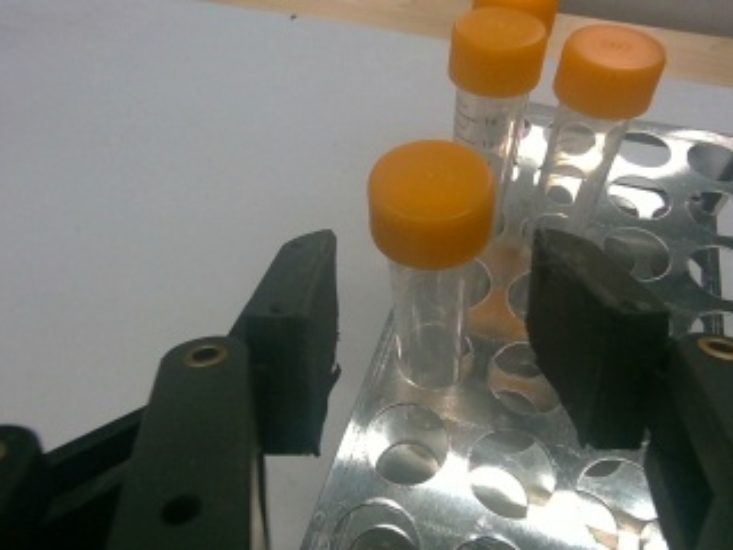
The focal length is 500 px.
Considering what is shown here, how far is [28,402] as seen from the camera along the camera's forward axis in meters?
0.204

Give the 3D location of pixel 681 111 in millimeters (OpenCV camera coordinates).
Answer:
(188, -98, 283)

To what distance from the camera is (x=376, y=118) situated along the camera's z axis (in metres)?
0.294

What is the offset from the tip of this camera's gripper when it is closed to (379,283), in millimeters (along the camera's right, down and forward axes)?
(-10, -3, 115)

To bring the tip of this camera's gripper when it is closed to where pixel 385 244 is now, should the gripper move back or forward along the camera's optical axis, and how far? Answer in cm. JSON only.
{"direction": "back", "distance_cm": 3.0}

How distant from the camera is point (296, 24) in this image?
0.359m

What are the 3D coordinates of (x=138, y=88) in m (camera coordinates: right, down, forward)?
(-0.143, -0.118, 0.323)

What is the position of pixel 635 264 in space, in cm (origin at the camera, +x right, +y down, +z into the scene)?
(7.6, -0.3, 13.5)

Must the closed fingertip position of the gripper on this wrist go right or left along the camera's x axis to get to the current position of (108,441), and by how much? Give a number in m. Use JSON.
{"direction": "left", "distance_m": 0.051}

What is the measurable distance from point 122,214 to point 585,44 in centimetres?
23.3

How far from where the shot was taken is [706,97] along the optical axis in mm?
289

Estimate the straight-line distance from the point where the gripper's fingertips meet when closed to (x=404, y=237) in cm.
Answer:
3.7

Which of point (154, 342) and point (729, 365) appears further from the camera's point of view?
point (154, 342)

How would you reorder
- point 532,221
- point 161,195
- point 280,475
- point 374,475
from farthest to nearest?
point 161,195, point 280,475, point 532,221, point 374,475

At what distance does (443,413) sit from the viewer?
0.115m

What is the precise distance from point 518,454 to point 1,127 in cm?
34.4

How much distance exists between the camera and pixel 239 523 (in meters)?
0.048

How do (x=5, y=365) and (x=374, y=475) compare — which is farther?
(x=5, y=365)

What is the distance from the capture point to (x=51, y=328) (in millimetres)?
223

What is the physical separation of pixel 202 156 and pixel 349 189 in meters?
0.087

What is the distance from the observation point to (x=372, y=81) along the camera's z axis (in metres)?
0.316

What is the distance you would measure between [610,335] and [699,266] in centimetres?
8.6

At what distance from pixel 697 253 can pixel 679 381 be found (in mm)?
90

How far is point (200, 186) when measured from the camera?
0.269 meters

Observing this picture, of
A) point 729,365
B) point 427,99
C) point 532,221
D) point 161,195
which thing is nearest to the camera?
point 729,365

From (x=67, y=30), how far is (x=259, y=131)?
0.192 meters

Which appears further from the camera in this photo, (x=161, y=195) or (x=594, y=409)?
(x=161, y=195)
